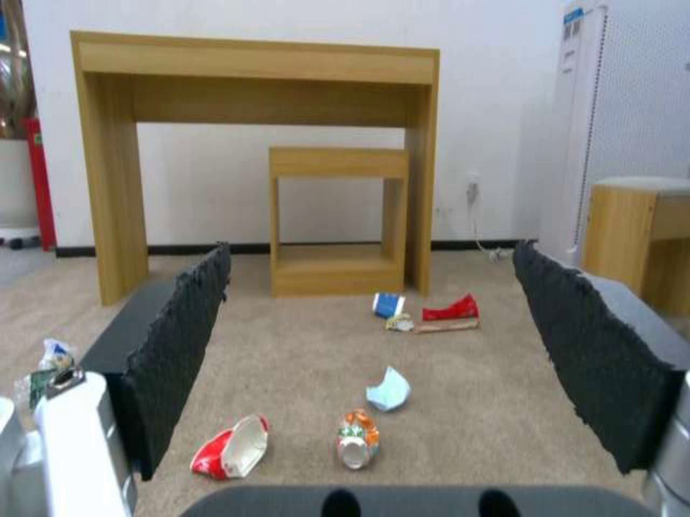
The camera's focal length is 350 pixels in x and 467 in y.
[request] camera to pixel (x=606, y=259) distance pls
[reply] 131 centimeters
[request] Say how far pixel (x=37, y=56) is from pixel (x=412, y=362).
[reply] 210 centimeters
[request] how far is it pixel (x=80, y=266) to pixel (x=230, y=179)
[reply] 82 centimeters
